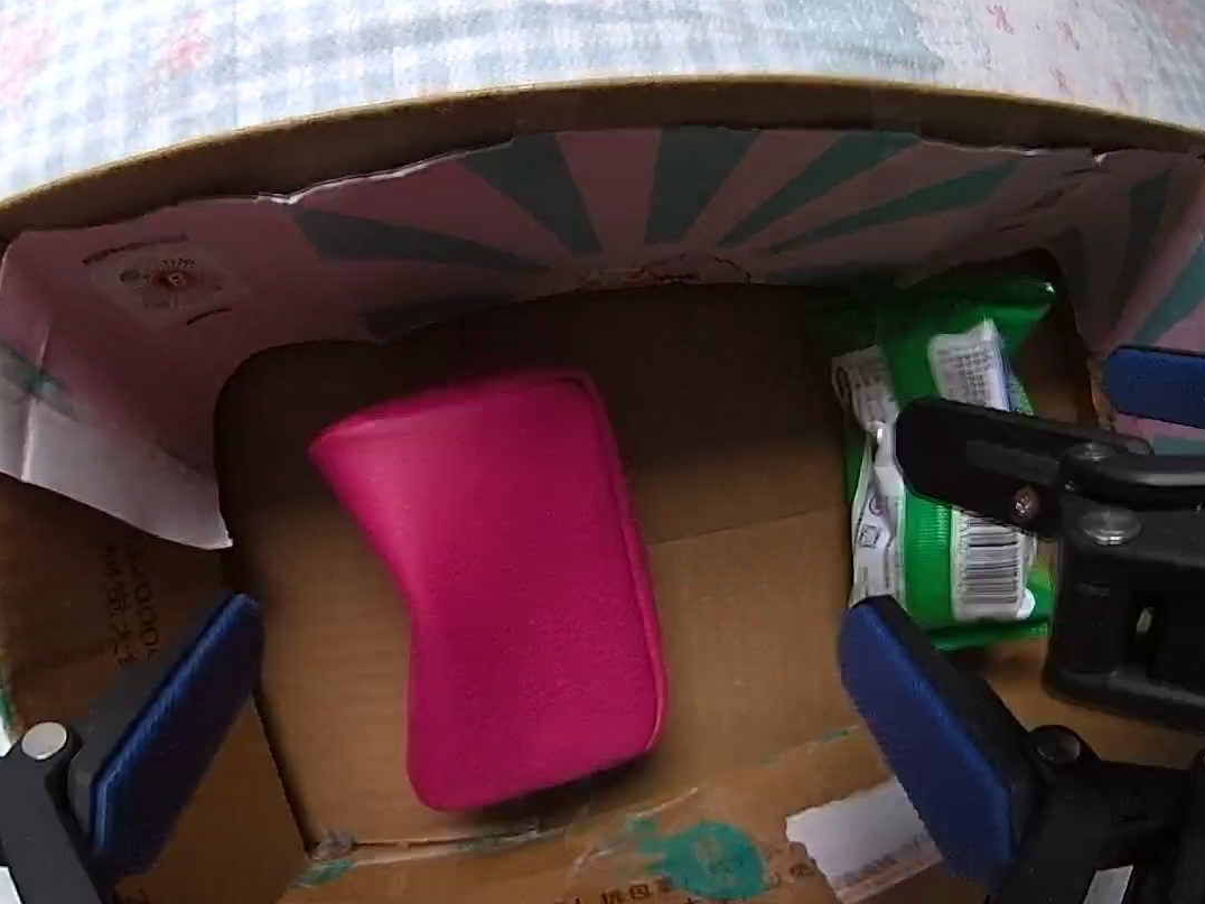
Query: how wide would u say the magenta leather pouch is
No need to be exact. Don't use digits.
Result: six centimetres
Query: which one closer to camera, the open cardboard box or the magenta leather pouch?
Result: the open cardboard box
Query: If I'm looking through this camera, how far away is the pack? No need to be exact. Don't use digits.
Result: seventeen centimetres
